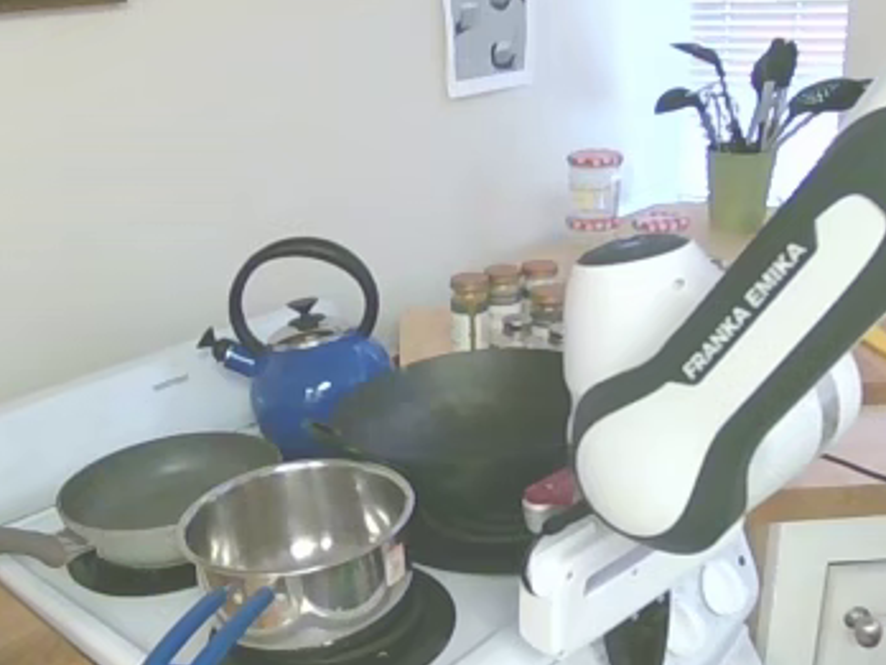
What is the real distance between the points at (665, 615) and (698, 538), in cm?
24.1
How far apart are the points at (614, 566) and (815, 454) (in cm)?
16.7
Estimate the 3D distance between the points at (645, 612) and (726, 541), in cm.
8.4
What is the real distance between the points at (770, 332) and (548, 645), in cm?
28.8
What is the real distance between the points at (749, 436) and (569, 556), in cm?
19.5
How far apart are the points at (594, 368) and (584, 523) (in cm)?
10.7
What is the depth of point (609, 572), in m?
0.659
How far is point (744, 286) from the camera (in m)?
0.441
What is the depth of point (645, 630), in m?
0.710
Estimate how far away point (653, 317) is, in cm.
58.5
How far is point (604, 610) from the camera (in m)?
0.662
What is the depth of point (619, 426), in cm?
50.0
